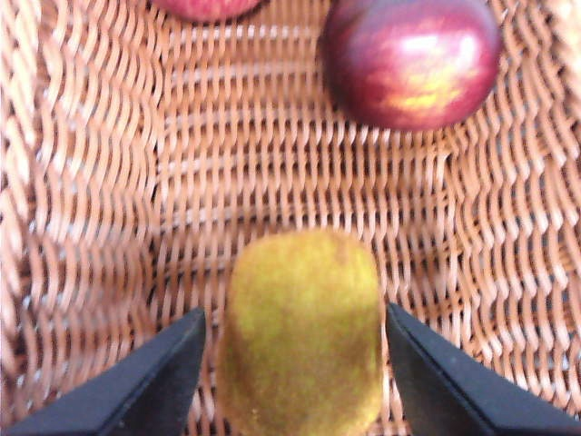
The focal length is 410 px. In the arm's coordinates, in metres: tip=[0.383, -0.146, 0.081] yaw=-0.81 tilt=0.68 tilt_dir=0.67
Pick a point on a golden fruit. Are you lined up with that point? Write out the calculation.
Golden fruit: at (304, 335)
Spot straight below the gripper: (300, 317)
Gap right in the picture ~ 0.000 m
Gap up in the picture ~ -0.006 m
Picture right, in the arm's axes = (cos(yaw), sin(yaw)) = (cos(-0.81), sin(-0.81)) = (0.689, -0.724)
Picture up, in the arm's axes = (-sin(yaw), cos(yaw)) = (0.724, 0.689)
Move = gap right * picture right + gap up * picture up = 0.000 * (0.689, -0.724) + (-0.006) * (0.724, 0.689) = (-0.004, -0.004) m
Goal = tip + move = (0.383, -0.146) + (-0.004, -0.004) = (0.379, -0.150) m
Length of the move = sqrt((-0.004)**2 + (-0.004)**2) = 0.006 m
Lined up (within 0.02 m)? 0.006 < 0.02, so yes
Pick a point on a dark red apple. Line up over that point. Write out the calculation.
Dark red apple: at (408, 59)
Spot straight below the gripper: (300, 317)
Gap right in the picture ~ 0.037 m
Gap up in the picture ~ 0.085 m
Picture right, in the arm's axes = (cos(yaw), sin(yaw)) = (cos(-0.81), sin(-0.81)) = (0.689, -0.724)
Picture up, in the arm's axes = (-sin(yaw), cos(yaw)) = (0.724, 0.689)
Move = gap right * picture right + gap up * picture up = 0.037 * (0.689, -0.724) + 0.085 * (0.724, 0.689) = (0.087, 0.032) m
Goal = tip + move = (0.383, -0.146) + (0.087, 0.032) = (0.470, -0.114) m
Length of the move = sqrt(0.087**2 + 0.032**2) = 0.093 m
Lined up to begin with (within 0.02 m)? 0.093 >= 0.02, so no
